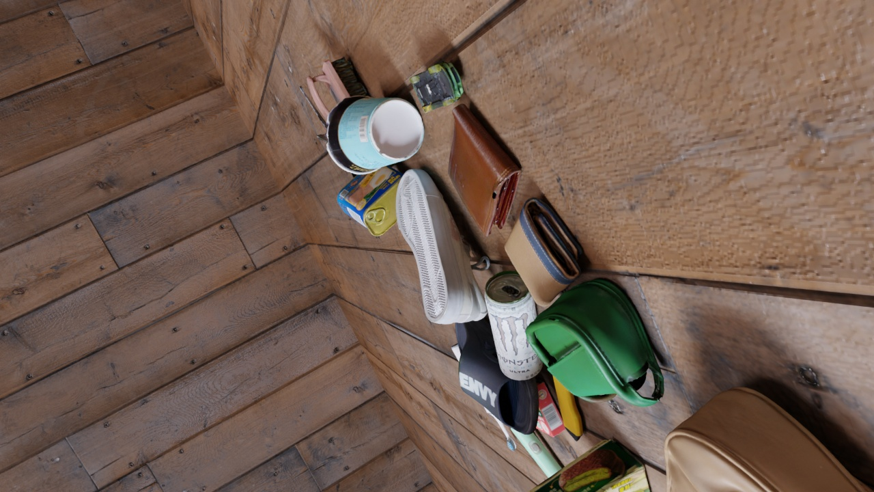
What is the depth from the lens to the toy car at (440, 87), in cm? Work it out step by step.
Edge pixels: (416, 96), (461, 78)
Real span across the view ≈ 5.1 cm
Span in pixels = √((461 - 416)² + (96 - 78)²) = 48 px
Focal length ≈ 630 px
Depth = focal length · real span / span in pixels = 630 · 5.1 / 48 = 66.9 cm
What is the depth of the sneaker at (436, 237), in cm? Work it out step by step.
Edge pixels: (411, 169), (459, 323)
Real span across the view ≈ 21.9 cm
Span in pixels = √((459 - 411)² + (323 - 169)²) = 161 px
Depth = focal length · real span / span in pixels = 630 · 21.9 / 161 = 85.7 cm
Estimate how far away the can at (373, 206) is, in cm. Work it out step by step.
Edge pixels: (379, 169), (379, 236)
Real span across the view ≈ 10.2 cm
Span in pixels = 236 - 169 = 67 px
Depth = focal length · real span / span in pixels = 630 · 10.2 / 67 = 95.9 cm
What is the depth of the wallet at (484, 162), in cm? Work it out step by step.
Edge pixels: (459, 104), (486, 236)
Real span across the view ≈ 14.7 cm
Span in pixels = √((486 - 459)² + (236 - 104)²) = 135 px
Depth = focal length · real span / span in pixels = 630 · 14.7 / 135 = 68.6 cm
